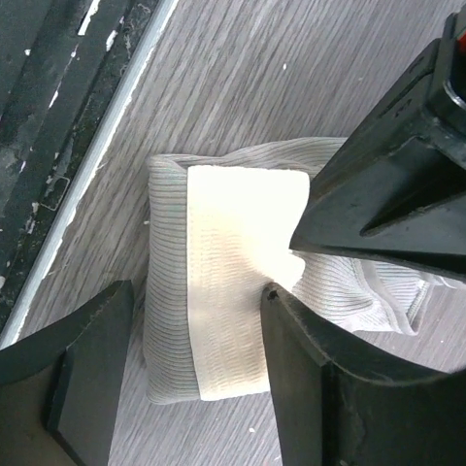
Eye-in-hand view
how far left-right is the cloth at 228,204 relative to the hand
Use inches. 0.5 in to the right
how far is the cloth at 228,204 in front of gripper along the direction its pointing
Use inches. 0.5 in
